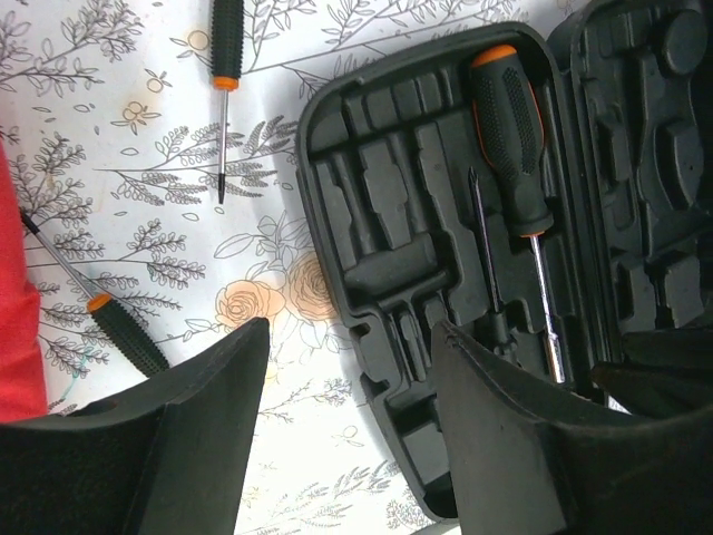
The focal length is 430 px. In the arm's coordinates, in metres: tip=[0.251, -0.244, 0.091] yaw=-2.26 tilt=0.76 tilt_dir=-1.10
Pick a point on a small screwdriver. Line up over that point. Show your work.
Small screwdriver: at (226, 47)
Spot straight below the gripper: (294, 281)
Gap right in the picture ≈ -0.030 m
Gap up in the picture ≈ 0.106 m
Picture right, in the arm's axes = (cos(yaw), sin(yaw)) = (cos(-2.26), sin(-2.26)) = (-0.636, -0.772)
Picture up, in the arm's axes = (-sin(yaw), cos(yaw)) = (0.772, -0.636)
Move = gap right × picture right + gap up × picture up = -0.030 × (-0.636, -0.772) + 0.106 × (0.772, -0.636) = (0.101, -0.044) m
Goal = tip + move = (0.251, -0.244) + (0.101, -0.044) = (0.352, -0.288) m
Distance to move = √(0.101² + (-0.044)²) = 0.110 m
Lined up already (within 0.02 m)? 0.110 ≥ 0.02, so no
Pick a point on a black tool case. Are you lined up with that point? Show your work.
Black tool case: at (619, 77)
Spot straight below the gripper: (294, 281)
Gap right in the picture ≈ 0.190 m
Gap up in the picture ≈ 0.112 m
Picture right, in the arm's axes = (cos(yaw), sin(yaw)) = (cos(-2.26), sin(-2.26)) = (-0.636, -0.772)
Picture up, in the arm's axes = (-sin(yaw), cos(yaw)) = (0.772, -0.636)
Move = gap right × picture right + gap up × picture up = 0.190 × (-0.636, -0.772) + 0.112 × (0.772, -0.636) = (-0.034, -0.218) m
Goal = tip + move = (0.251, -0.244) + (-0.034, -0.218) = (0.217, -0.462) m
Distance to move = √((-0.034)² + (-0.218)²) = 0.221 m
Lined up (within 0.02 m)? 0.221 ≥ 0.02, so no
